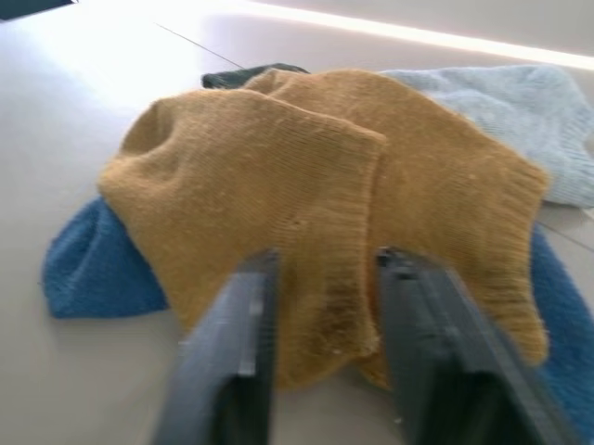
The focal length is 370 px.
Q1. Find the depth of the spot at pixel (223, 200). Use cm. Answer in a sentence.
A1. The spot at pixel (223, 200) appears at a camera distance of 13 centimetres.

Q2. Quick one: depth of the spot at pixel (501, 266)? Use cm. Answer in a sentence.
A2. In camera coordinates, the spot at pixel (501, 266) has a depth of 10 centimetres.

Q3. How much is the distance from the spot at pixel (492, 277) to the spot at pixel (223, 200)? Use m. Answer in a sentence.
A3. The actual distance between the spot at pixel (492, 277) and the spot at pixel (223, 200) is close to 0.09 metres.

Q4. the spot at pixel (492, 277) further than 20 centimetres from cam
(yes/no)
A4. No.

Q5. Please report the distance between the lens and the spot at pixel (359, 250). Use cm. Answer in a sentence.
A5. In this image, the depth of the spot at pixel (359, 250) is roughly 11 centimetres.

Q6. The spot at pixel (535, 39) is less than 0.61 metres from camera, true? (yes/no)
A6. Yes.

